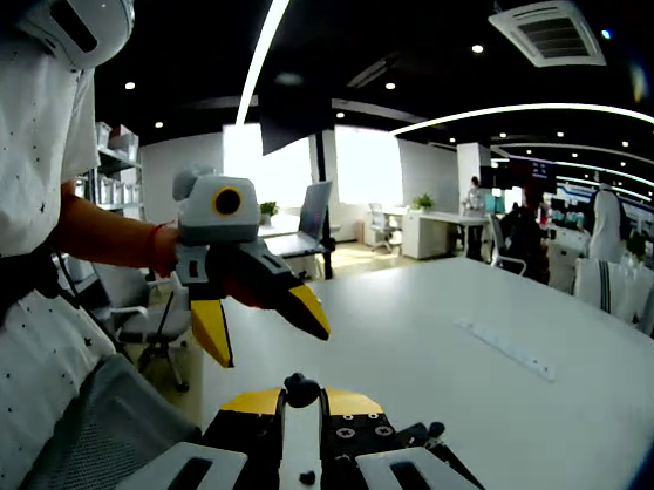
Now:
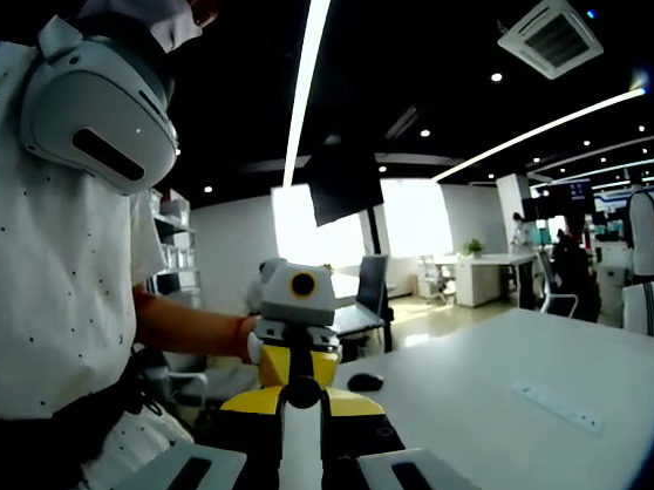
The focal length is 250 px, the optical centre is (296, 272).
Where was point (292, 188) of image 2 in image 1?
[244, 126]
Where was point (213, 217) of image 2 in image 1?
[162, 153]
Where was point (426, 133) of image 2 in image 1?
[391, 85]
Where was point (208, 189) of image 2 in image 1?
[158, 124]
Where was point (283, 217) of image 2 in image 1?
[231, 154]
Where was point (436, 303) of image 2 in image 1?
[381, 251]
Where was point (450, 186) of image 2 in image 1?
[408, 143]
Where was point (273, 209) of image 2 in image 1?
[223, 146]
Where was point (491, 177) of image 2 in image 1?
[452, 141]
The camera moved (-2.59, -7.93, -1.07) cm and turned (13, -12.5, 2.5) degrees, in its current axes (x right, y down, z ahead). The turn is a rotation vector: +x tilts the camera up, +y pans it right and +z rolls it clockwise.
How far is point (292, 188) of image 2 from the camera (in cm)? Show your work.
Match in image 1: (244, 126)
Lens distortion: too large to triangulate
Estimated depth: about 437.5 cm
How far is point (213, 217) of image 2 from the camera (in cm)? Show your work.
Match in image 1: (162, 153)
Lens distortion: too large to triangulate
Estimated depth: about 430.6 cm
